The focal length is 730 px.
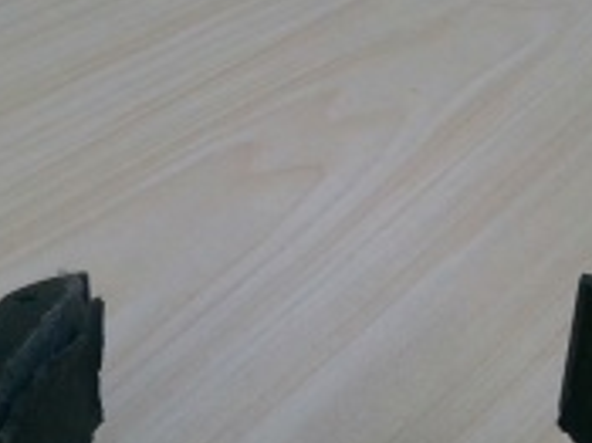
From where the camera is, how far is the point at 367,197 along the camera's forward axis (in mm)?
225

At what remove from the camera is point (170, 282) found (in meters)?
0.197

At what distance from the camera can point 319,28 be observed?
278 millimetres

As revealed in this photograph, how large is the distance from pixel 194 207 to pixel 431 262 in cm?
7.0

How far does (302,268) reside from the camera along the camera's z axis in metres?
0.204

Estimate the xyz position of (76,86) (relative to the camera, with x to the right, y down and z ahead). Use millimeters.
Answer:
(-73, -45, 244)

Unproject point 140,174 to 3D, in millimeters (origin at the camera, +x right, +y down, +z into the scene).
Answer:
(-47, -14, 221)

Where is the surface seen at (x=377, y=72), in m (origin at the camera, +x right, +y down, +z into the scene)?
(0.028, -0.052, 0.264)

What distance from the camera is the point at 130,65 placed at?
25.3 centimetres

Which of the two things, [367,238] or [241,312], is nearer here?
[241,312]

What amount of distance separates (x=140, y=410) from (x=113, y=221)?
0.060m

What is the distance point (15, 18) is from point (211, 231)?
0.395 feet

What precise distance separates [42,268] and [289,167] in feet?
0.263

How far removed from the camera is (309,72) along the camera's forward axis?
0.261m

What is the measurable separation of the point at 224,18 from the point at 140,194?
92mm

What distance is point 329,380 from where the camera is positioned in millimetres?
182

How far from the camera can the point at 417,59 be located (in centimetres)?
27.3

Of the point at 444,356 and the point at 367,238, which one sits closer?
the point at 444,356

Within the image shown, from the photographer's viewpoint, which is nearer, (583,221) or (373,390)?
(373,390)

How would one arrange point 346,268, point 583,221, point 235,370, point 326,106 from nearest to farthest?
1. point 235,370
2. point 346,268
3. point 583,221
4. point 326,106

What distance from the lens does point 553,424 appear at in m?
0.181

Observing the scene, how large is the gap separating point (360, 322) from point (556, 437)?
5.6 centimetres

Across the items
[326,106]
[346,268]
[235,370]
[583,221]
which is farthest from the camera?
[326,106]
